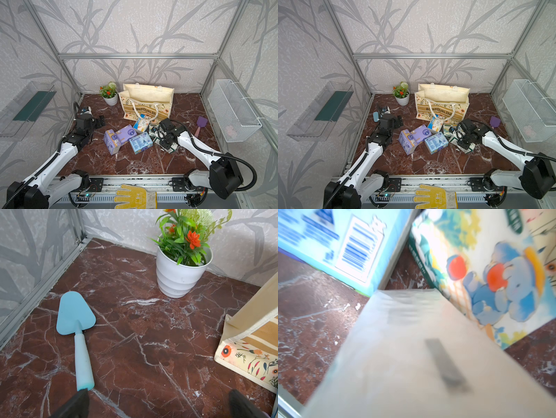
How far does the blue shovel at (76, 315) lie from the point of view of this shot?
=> 305 mm
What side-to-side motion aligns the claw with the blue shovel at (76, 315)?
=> 176 mm to the left
